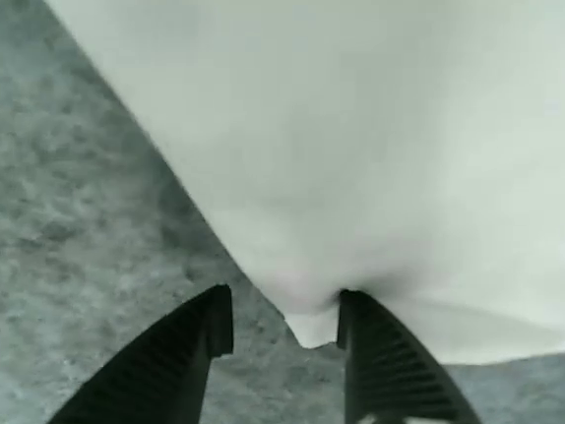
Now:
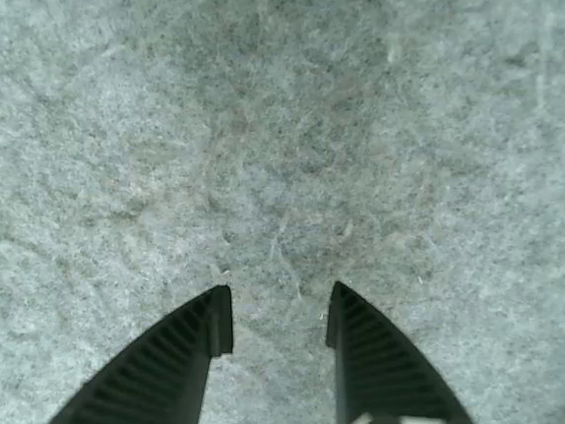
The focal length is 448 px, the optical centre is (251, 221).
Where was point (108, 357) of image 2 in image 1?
[38, 389]
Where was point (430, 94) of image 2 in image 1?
moved
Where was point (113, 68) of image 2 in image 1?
moved
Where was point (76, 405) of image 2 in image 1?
on the gripper
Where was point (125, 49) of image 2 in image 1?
moved
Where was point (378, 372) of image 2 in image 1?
on the gripper
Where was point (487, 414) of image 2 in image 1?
out of view
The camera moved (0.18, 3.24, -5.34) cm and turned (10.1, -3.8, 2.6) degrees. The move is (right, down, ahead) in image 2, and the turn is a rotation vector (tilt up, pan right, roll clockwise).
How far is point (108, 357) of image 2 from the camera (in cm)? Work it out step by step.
Match in image 1: (38, 389)
Lens distortion: small
With the camera's turn undone = (38, 389) rotated by (-10.1, 3.8, -2.6) degrees = (67, 490)
Disparity in y = 490 - 357 = 133 px
Pixels from centre = 490 - 221 = 269 px
Depth = (focal length · move down - pixels from centre · move ahead) / disparity = (448 · 3.24 - 269 · (-5.34)) / 133 = (1451.52 - (-1436.46)) / 133 = 2887.98 / 133 = 21.7 cm
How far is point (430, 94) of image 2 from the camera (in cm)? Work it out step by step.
Match in image 1: it moved, so can't triangulate
Depth ≈ 14.7 cm
